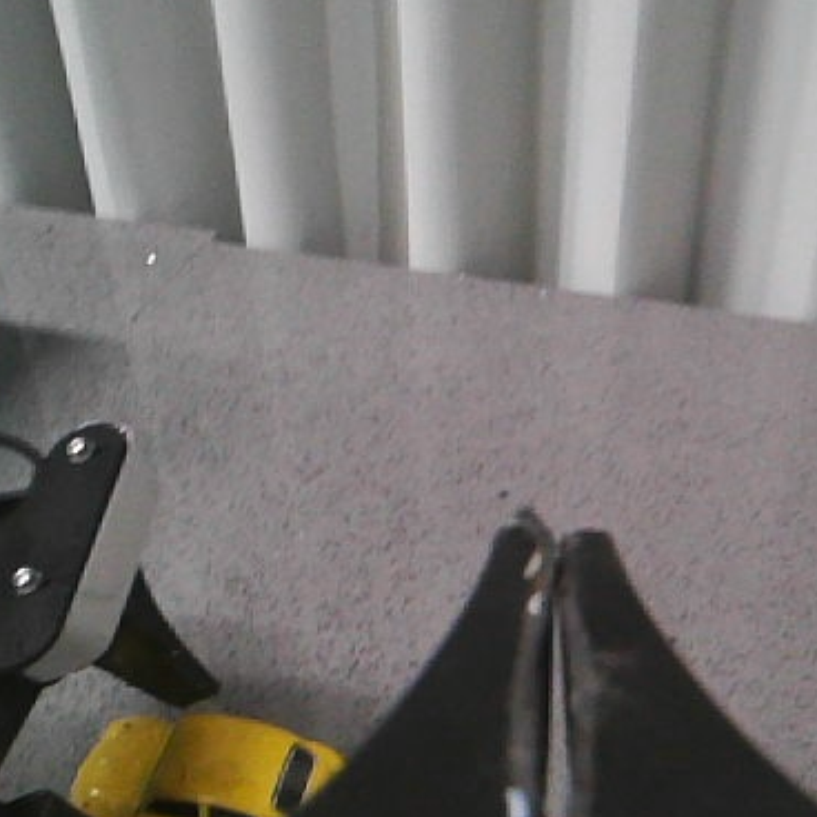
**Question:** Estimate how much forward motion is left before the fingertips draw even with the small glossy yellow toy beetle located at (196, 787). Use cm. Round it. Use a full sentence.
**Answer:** Along the tool axis, the small glossy yellow toy beetle located at (196, 787) sits beyond the tool tip by 20 centimetres.

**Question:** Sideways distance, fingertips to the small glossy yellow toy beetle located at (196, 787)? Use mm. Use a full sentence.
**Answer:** Lining my fingers up with the small glossy yellow toy beetle located at (196, 787) takes a sideways move of 124 millimetres to the left.

